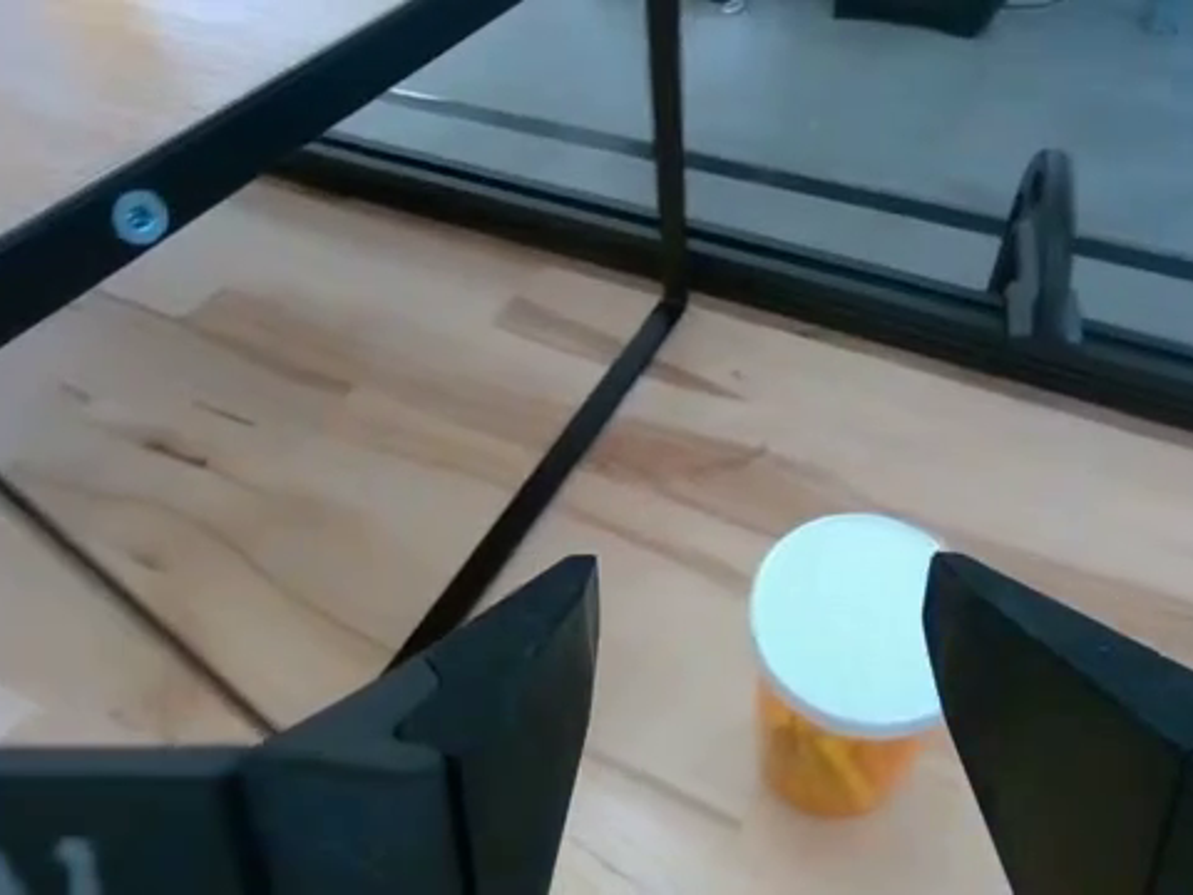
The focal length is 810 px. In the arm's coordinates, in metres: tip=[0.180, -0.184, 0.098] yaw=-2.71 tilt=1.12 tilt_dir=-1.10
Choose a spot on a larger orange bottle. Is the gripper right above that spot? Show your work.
Larger orange bottle: pixel (846, 662)
Going straight down, the gripper lands at: (767, 847)
Error right in the picture ~ 0.016 m
Error up in the picture ~ 0.013 m
Picture right, in the arm's axes = (cos(yaw), sin(yaw)) = (cos(-2.71), sin(-2.71)) = (-0.908, -0.418)
Picture up, in the arm's axes = (-sin(yaw), cos(yaw)) = (0.418, -0.908)
Move = error right * picture right + error up * picture up = 0.016 * (-0.908, -0.418) + 0.013 * (0.418, -0.908) = (-0.009, -0.018) m
New position = tip + move = (0.180, -0.184) + (-0.009, -0.018) = (0.171, -0.202) m
Length of the move = sqrt((-0.009)**2 + (-0.018)**2) = 0.02012 m
Lined up (within 0.02 m)? 0.02012 >= 0.02, so no
